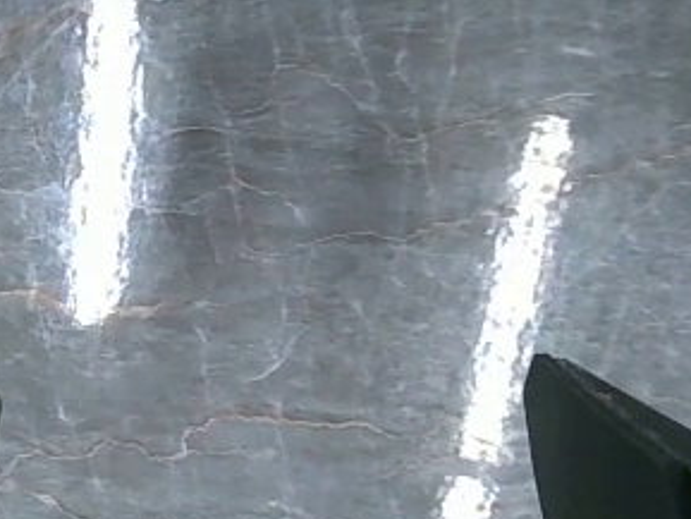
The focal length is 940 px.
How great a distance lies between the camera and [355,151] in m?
0.225

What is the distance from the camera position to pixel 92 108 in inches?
8.65

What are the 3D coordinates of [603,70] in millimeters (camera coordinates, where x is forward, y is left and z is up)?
(222, -59, 44)

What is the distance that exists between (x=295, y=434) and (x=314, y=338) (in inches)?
1.07

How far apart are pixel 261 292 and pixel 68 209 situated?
5.2 centimetres

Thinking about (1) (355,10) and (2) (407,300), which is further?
(2) (407,300)

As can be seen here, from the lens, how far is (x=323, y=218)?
0.229m

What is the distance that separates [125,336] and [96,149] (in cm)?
4.8

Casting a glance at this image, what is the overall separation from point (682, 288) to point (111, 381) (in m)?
0.146

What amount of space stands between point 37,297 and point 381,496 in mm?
104

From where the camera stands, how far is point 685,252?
0.235 metres

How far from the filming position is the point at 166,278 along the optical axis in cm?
23.2

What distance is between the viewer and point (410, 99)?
0.222 meters

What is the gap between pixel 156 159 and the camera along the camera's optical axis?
0.734 feet

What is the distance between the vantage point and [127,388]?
240 millimetres

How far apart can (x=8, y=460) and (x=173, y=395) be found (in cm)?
5.0

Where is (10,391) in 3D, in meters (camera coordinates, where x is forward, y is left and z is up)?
(0.239, 0.088, -0.035)

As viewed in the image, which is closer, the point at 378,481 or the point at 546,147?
the point at 546,147

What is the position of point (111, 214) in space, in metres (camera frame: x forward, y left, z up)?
(0.227, 0.058, 0.011)

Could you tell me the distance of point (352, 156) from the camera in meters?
0.225

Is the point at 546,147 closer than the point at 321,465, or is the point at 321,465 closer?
the point at 546,147
